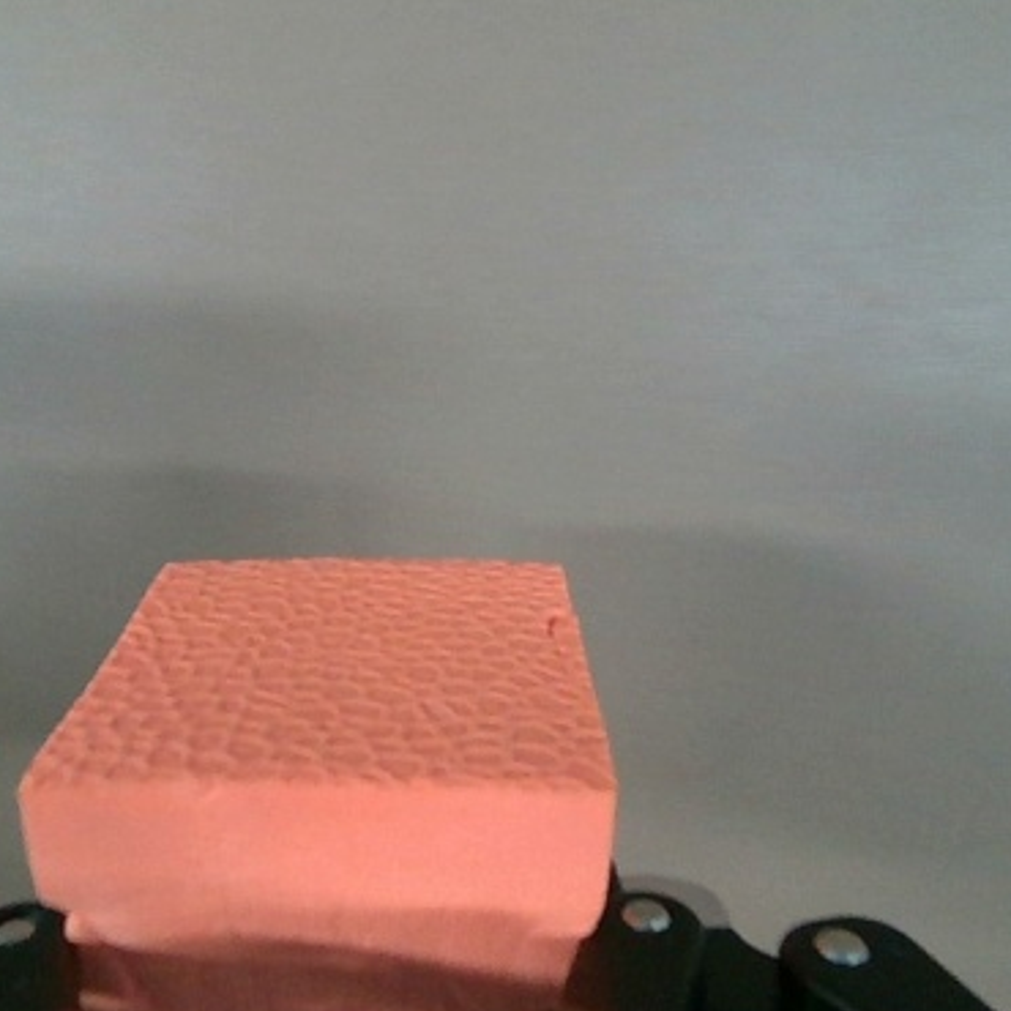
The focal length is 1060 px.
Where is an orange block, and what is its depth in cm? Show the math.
Location: (329, 730)
Endpoints: (52, 729), (616, 777)
Size in the image = √((616 - 52)² + (777 - 729)²) = 566 px
Real size ≈ 6.3 cm
Distance = focal length × real size / size in the image = 1060 × 6.3 / 566 = 11.8 cm
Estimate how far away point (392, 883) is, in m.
0.11
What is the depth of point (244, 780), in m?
0.11
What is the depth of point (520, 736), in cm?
11.8
